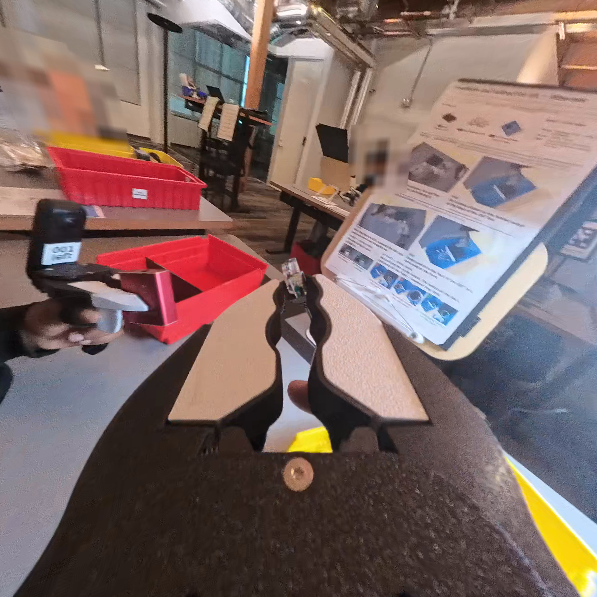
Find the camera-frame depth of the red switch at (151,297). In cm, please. 28.5
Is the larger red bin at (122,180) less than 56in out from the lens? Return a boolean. True
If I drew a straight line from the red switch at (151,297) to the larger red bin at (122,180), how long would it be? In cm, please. 72.0
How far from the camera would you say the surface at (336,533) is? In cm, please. 4.2
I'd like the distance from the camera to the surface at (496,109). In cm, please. 43.7
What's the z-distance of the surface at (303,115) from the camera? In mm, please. 4984
